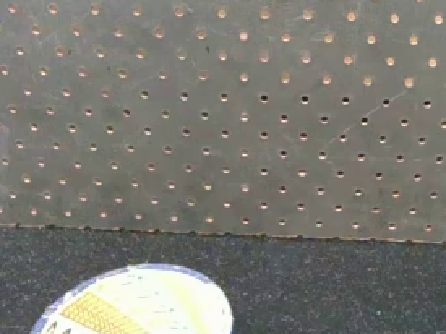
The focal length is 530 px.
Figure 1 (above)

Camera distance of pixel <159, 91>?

From the viewpoint of this photo, pixel <159, 91> is 0.347m away.

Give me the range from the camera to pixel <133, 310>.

The image puts pixel <133, 310> at a depth of 0.289m.

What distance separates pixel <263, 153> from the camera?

The distance between the lens and pixel <263, 153> is 0.351m.

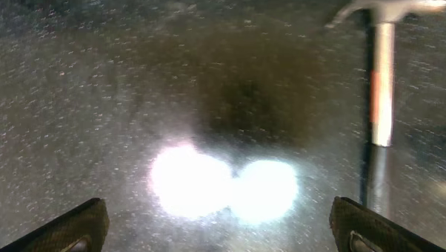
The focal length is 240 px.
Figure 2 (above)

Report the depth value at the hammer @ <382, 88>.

The z-distance from the camera to the hammer @ <382, 88> is 0.167m.

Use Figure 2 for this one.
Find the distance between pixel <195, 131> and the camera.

Measured from the camera, pixel <195, 131> is 0.186m away.

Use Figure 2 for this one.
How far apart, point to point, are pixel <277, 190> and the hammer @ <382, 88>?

From pixel <277, 190> to the hammer @ <382, 88> it is 0.102m.

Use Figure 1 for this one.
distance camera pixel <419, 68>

The depth at pixel <419, 68> is 0.310m.

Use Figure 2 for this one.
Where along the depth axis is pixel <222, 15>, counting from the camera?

The camera sees pixel <222, 15> at a depth of 0.175m.

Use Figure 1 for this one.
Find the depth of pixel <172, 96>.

Relative to the camera, pixel <172, 96> sits at a depth of 0.347m.

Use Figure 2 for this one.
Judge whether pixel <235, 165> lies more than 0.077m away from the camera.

yes

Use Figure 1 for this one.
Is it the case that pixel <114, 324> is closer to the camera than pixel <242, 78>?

yes

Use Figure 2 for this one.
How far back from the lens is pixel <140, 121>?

Seen from the camera, pixel <140, 121> lies at a depth of 0.189m.

